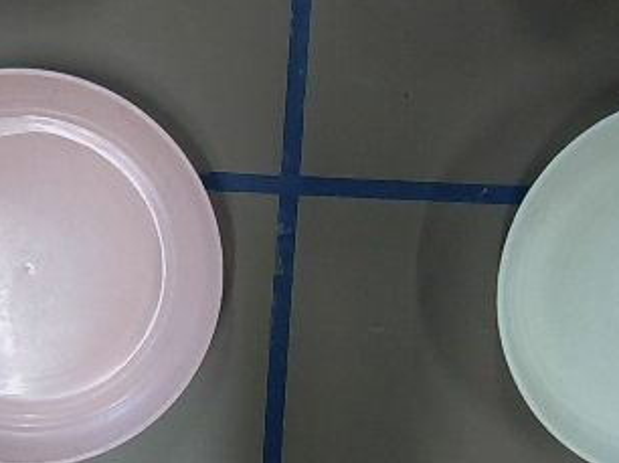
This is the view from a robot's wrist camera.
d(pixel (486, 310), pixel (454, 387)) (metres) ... 0.045
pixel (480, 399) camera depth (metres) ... 0.518
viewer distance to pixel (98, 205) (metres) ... 0.482
